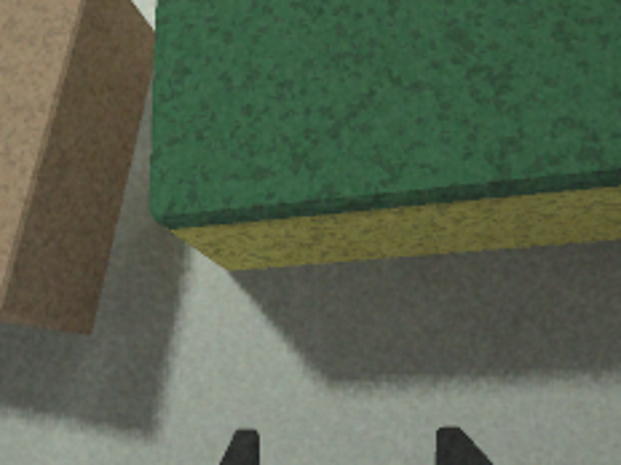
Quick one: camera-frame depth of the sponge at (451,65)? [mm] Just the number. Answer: 110
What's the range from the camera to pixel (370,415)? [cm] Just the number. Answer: 13.8
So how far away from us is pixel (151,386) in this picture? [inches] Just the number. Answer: 5.8
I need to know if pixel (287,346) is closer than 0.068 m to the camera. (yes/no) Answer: No
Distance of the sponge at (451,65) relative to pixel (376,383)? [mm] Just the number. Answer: 64
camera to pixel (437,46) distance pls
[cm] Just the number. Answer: 11.1
